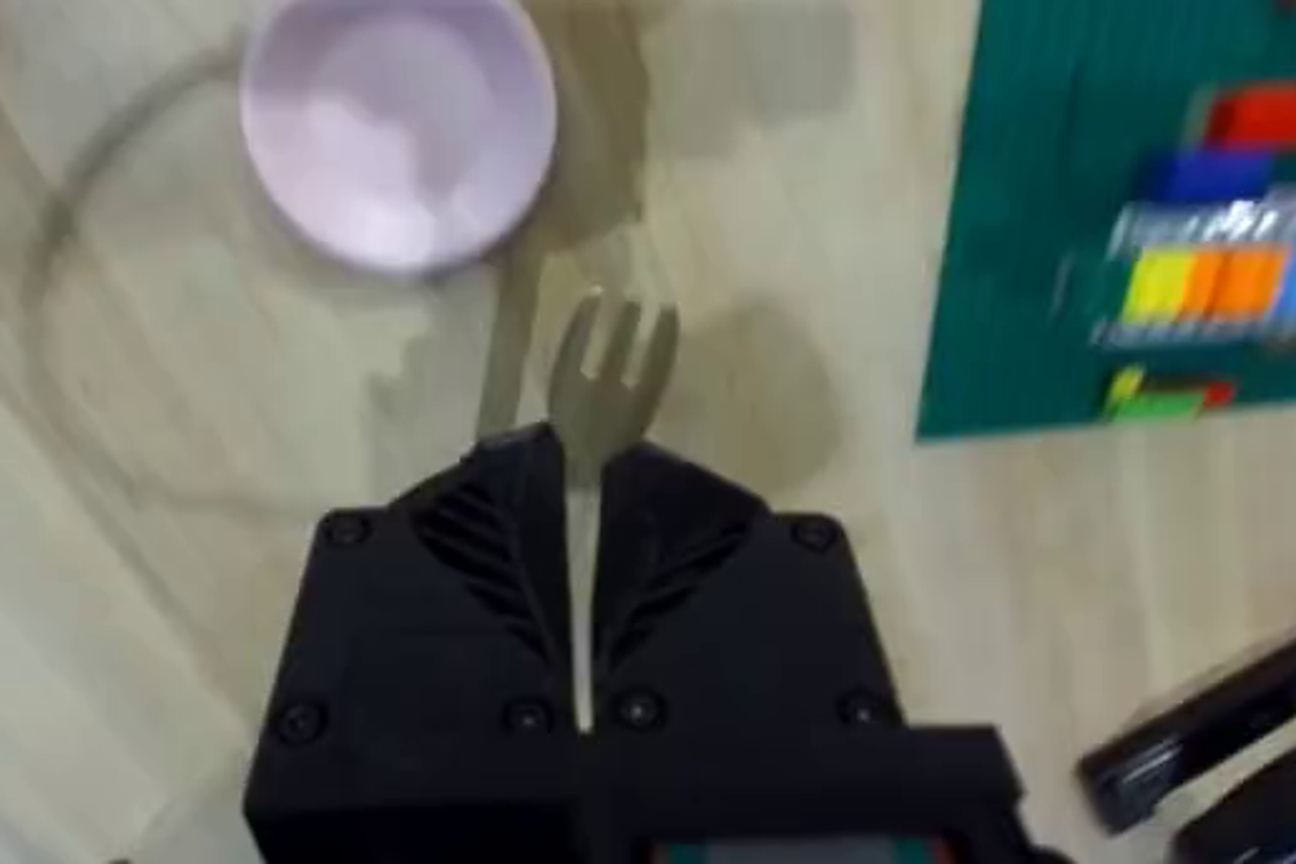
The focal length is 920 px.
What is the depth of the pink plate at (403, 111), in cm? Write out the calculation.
Actual size: about 8.0 cm
Edge pixels: (242, 118), (556, 118)
Size in pixels = 556 - 242 = 314 px
Depth = focal length * actual size / size in pixels = 920 * 8.0 / 314 = 23.4 cm
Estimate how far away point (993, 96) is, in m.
0.274
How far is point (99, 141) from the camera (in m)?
0.235
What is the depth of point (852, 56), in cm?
26.4
